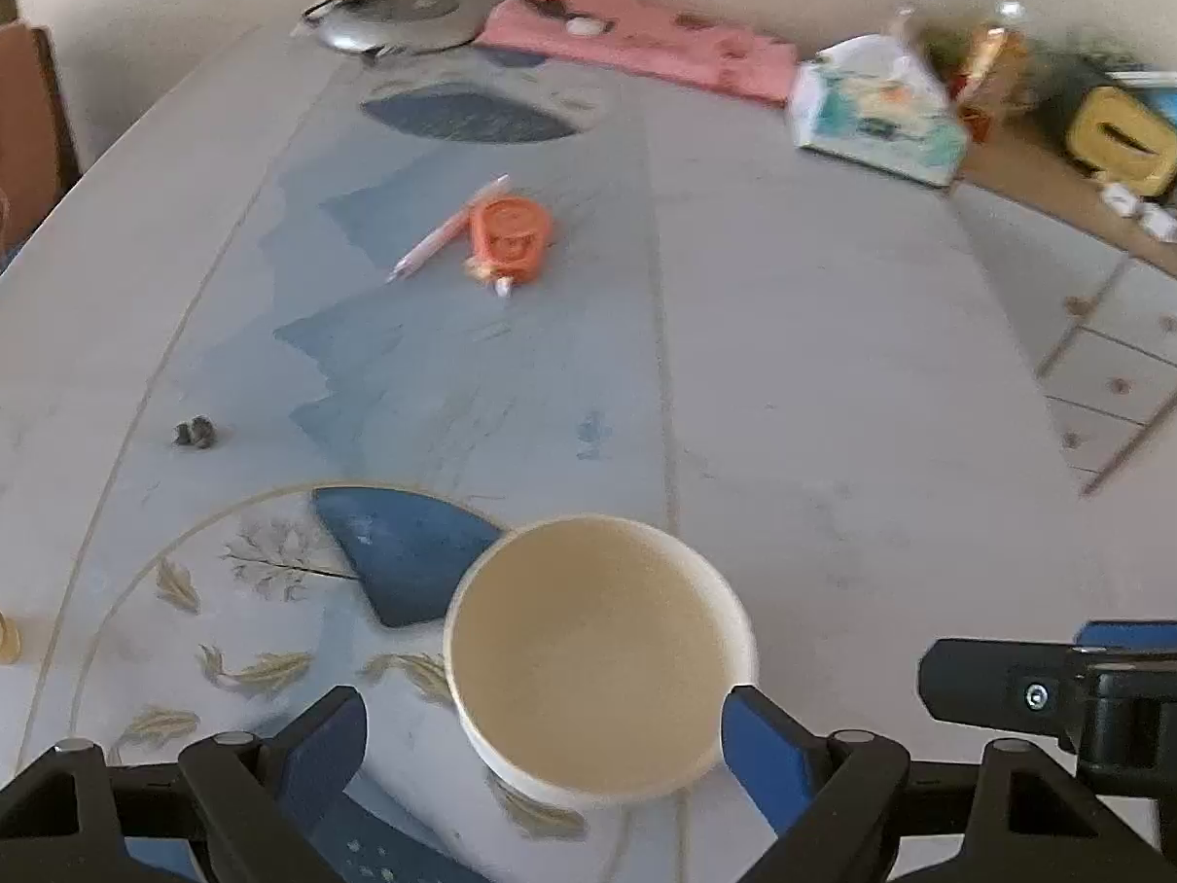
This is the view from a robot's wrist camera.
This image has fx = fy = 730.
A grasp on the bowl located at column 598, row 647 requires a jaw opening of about 4.5 inches.
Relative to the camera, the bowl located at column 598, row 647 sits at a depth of 11.4 inches.
